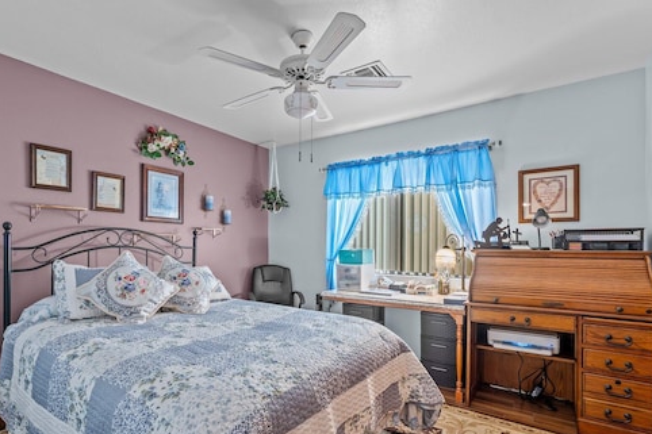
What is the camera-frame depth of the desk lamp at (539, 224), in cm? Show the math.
Edges: (547, 213), (537, 247)
Actual size across the line of sight ≈ 28.9 cm
Size in pixels = √((547 − 537)² + (247 − 213)²) = 35 px
Focal length ≈ 360 px
Distance from the camera = focal length × actual size / size in pixels = 360 × 28.9 / 35 = 297.3 cm
